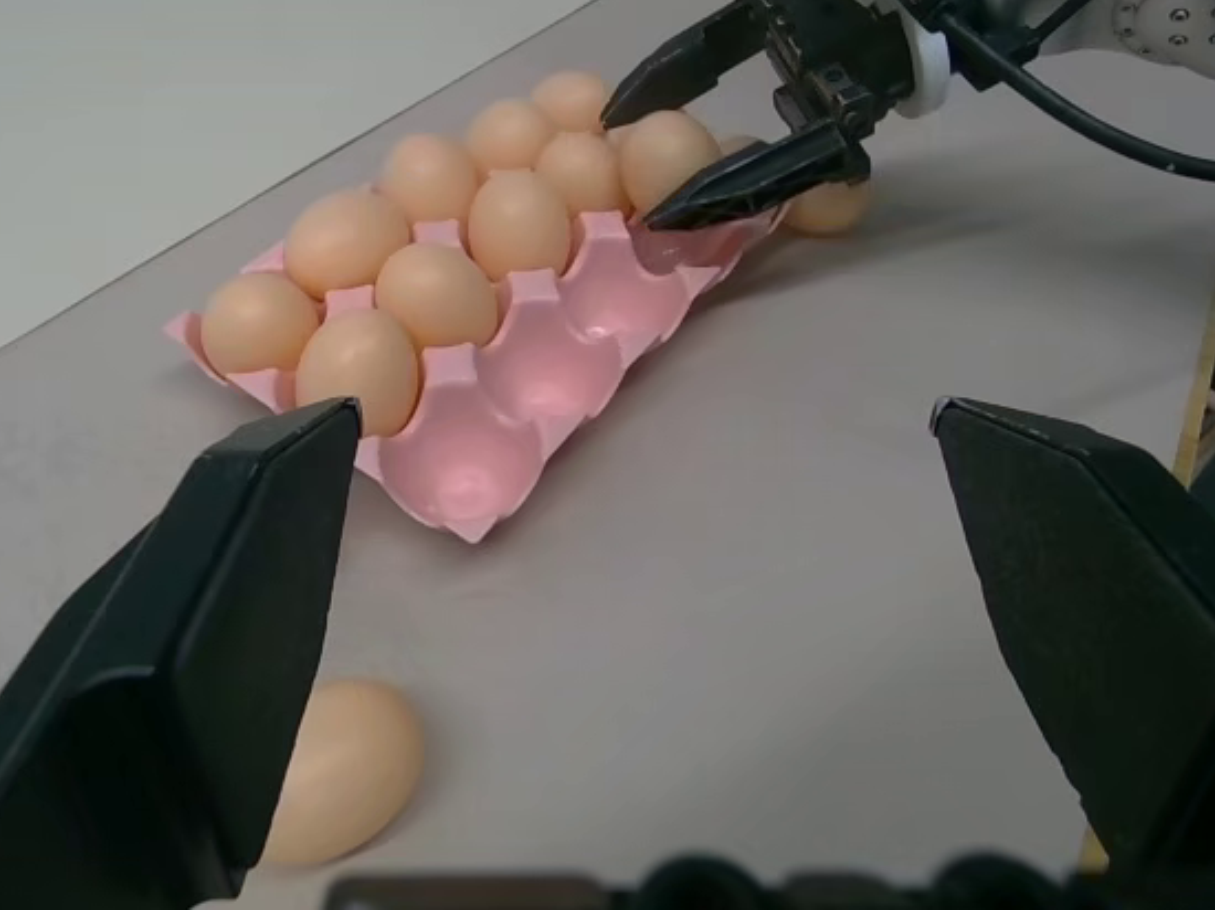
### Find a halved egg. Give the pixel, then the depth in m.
I can't spot any halved egg.

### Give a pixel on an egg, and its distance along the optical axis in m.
x=670, y=155, 0.326 meters

